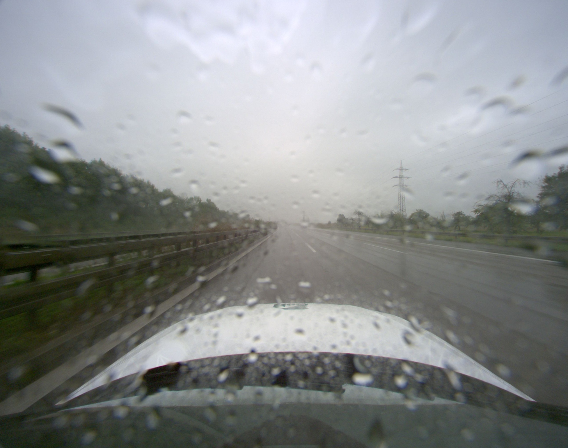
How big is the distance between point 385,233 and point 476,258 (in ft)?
71.7

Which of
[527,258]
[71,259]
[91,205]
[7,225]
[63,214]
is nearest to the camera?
[71,259]

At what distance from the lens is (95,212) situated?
1236 inches

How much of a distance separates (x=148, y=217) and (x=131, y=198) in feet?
20.2

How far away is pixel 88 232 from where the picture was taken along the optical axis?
91.1ft

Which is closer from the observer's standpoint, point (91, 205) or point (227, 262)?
point (227, 262)

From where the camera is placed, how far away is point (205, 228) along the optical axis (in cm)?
1206

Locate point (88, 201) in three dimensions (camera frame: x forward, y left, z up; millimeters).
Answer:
(31734, 29835, 3186)

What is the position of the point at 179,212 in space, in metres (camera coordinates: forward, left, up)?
(58.94, 29.98, 2.85)

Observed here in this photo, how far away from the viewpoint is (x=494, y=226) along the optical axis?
3062cm

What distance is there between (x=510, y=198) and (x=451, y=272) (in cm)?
3419

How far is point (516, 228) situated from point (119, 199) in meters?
62.8

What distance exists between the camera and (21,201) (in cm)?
2340

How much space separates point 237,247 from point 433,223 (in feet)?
144

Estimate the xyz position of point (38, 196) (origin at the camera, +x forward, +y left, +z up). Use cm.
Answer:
(2436, 2858, 303)

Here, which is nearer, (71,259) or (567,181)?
(71,259)

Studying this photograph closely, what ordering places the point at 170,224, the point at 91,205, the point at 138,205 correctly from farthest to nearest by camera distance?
1. the point at 170,224
2. the point at 138,205
3. the point at 91,205

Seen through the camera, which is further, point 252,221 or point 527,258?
point 252,221

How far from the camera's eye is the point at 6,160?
2243 centimetres

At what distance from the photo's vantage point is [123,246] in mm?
4471

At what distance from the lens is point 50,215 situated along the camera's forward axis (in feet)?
82.0

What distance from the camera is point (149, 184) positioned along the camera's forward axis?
46.9 meters

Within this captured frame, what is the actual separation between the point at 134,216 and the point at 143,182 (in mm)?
8558
